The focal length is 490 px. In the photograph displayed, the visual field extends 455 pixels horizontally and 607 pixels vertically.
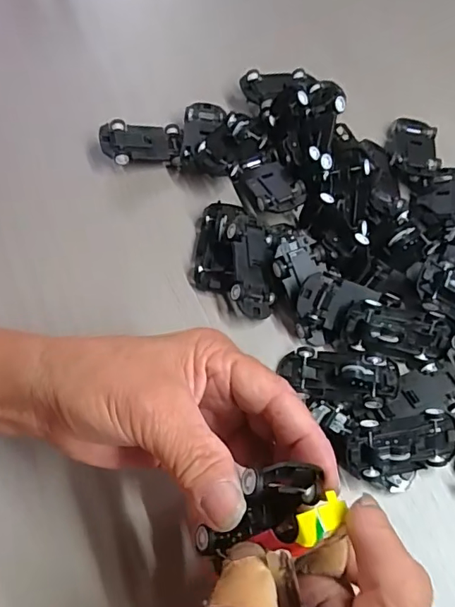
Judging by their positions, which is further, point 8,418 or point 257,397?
point 8,418

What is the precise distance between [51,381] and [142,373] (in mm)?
39

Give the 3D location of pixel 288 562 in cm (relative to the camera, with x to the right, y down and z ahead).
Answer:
(2.1, 8.8, 15.9)

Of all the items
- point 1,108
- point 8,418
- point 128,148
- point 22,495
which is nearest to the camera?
point 8,418

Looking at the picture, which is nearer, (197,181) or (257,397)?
(257,397)

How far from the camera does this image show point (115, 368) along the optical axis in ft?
0.625

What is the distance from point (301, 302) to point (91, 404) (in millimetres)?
145

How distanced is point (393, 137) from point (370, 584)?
314 millimetres

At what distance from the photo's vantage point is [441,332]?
0.955ft

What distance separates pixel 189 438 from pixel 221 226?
17.0 cm

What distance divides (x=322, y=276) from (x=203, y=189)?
0.369 ft

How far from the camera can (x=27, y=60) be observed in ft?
1.338

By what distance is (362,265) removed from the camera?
0.296 m

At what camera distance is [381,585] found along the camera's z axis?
0.460 feet

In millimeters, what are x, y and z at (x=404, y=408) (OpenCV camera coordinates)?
(97, 59, 270)

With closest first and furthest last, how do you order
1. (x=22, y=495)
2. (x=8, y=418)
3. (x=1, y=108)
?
(x=8, y=418), (x=22, y=495), (x=1, y=108)

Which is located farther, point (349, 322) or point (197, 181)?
point (197, 181)

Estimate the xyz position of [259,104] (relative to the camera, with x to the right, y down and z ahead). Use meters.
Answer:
(0.022, -0.142, 0.371)

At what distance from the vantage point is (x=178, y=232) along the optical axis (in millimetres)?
329

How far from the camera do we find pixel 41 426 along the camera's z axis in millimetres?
208

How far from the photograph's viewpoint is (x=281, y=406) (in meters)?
0.192

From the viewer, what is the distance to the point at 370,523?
0.504 ft
